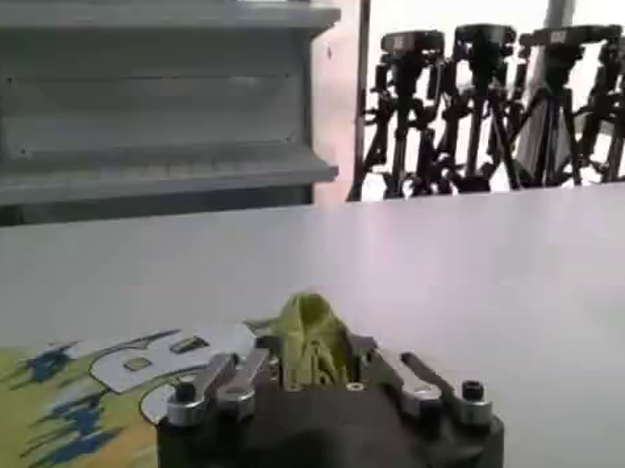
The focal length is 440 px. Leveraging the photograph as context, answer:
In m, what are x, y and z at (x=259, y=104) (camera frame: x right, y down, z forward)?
(-0.166, -0.402, 1.345)

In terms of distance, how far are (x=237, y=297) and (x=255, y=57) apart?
3.636 feet

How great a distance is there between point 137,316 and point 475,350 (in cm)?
25.3

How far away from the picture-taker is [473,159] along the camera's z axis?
4.365 feet

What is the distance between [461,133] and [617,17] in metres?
1.051

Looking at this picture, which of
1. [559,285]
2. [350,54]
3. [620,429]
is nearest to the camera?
[620,429]

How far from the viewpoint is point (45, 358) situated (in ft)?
0.924

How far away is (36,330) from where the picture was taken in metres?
0.313

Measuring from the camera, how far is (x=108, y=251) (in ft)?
1.478

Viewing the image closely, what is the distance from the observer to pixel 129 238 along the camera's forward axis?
48.7 centimetres

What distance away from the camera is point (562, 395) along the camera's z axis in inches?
10.35

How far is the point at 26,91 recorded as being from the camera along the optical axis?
116.4 cm

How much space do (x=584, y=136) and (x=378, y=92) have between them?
24.92 inches

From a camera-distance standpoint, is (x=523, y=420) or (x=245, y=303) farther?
(x=245, y=303)

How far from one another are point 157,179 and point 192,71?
436 mm

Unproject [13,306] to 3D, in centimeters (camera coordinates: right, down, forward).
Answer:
(-24.9, 6.1, 34.5)

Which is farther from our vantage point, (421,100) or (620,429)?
(421,100)

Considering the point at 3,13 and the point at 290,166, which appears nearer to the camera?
the point at 3,13

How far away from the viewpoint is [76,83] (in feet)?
3.907

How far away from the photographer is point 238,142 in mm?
1362

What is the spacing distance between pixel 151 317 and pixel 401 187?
3.361 feet

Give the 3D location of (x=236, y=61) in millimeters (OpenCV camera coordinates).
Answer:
(-230, -516, 1287)

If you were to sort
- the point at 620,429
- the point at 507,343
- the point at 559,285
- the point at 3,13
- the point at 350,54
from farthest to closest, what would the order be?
the point at 350,54 > the point at 3,13 > the point at 559,285 > the point at 507,343 > the point at 620,429
